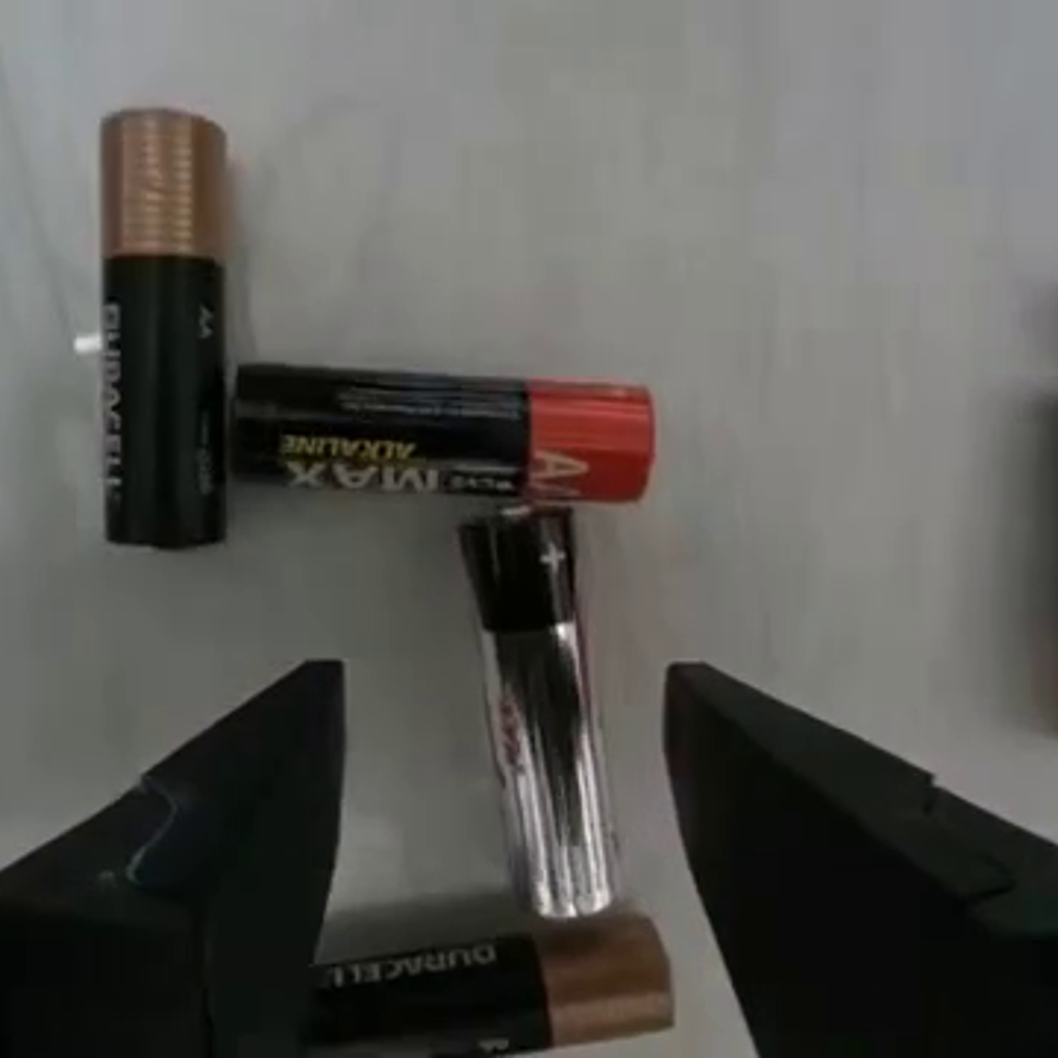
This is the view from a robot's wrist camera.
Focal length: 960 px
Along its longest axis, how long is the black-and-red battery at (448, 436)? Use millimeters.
Roughly 46 mm.
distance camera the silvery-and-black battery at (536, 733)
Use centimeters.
Roughly 11.4 cm.
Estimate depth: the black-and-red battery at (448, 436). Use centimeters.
Roughly 10.3 cm.
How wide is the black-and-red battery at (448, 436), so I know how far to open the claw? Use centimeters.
Roughly 1.3 cm.
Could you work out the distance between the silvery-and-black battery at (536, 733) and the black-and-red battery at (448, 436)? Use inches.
Roughly 1.5 in.
